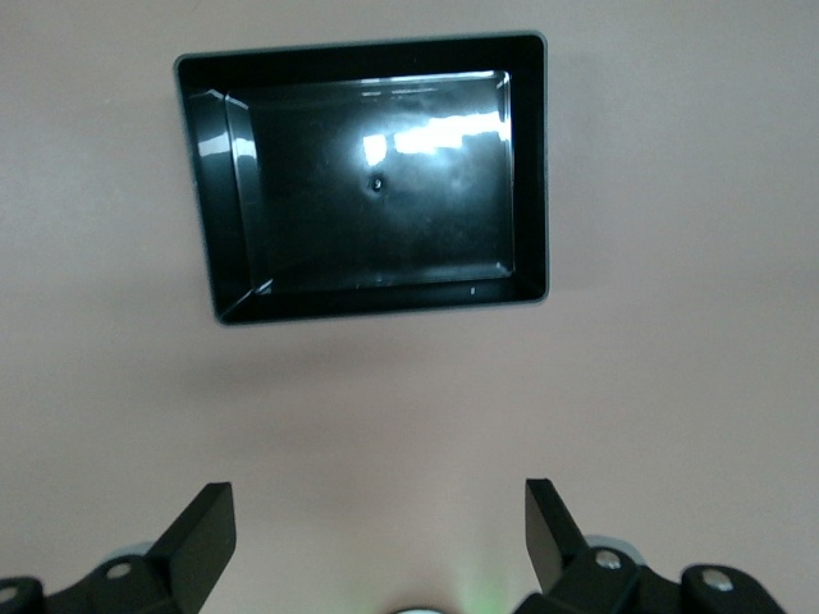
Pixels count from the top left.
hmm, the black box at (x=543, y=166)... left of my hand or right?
Right.
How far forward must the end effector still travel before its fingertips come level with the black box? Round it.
13 in.
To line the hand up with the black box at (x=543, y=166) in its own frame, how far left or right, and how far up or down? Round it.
5 in to the right, 6 in up.
